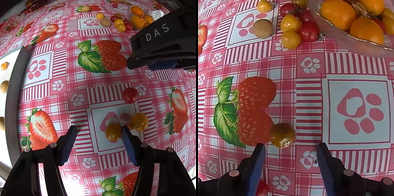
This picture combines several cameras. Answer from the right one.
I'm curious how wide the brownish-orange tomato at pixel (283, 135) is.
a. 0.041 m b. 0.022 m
b

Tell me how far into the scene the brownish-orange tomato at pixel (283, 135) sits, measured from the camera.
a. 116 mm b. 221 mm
a

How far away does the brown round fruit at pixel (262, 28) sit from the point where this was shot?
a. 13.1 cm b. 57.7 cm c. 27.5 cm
a

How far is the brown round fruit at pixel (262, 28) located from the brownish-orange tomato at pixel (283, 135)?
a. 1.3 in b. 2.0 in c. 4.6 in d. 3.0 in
c

